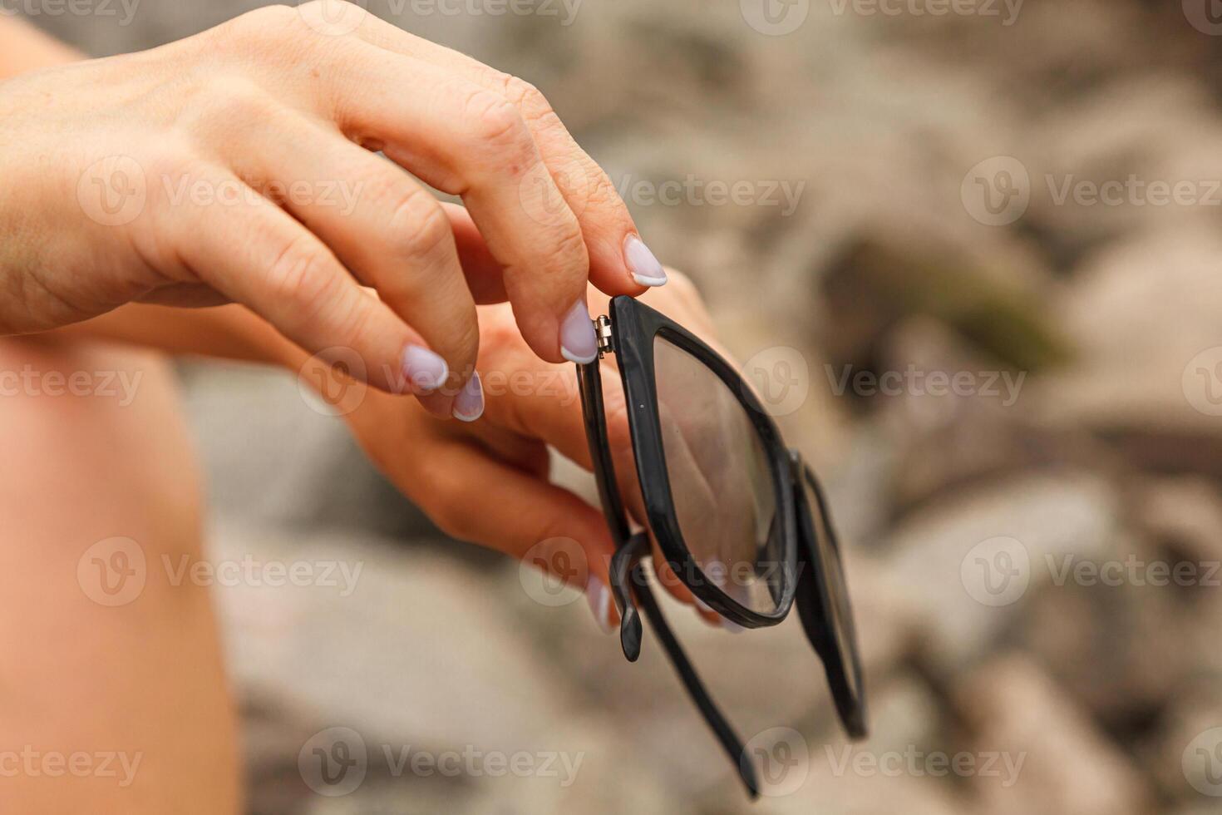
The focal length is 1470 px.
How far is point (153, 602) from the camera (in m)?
0.30
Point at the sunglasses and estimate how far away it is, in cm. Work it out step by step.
Pixel: (714, 510)
Opposite edges: (618, 297), (853, 737)
Apparent size = sqrt((853 - 618)^2 + (737 - 297)^2) = 499 px
Physical size: about 10.0 cm
Depth = focal length * physical size / apparent size = 1470 * 10.0 / 499 = 29.5 cm
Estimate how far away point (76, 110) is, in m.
0.24
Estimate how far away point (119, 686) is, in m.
0.29
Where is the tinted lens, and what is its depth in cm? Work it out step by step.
Pixel: (720, 481)
Opposite edges: (668, 341), (764, 612)
Apparent size = sqrt((764 - 668)^2 + (612 - 341)^2) = 288 px
Physical size: about 5.8 cm
Depth = focal length * physical size / apparent size = 1470 * 5.8 / 288 = 29.6 cm
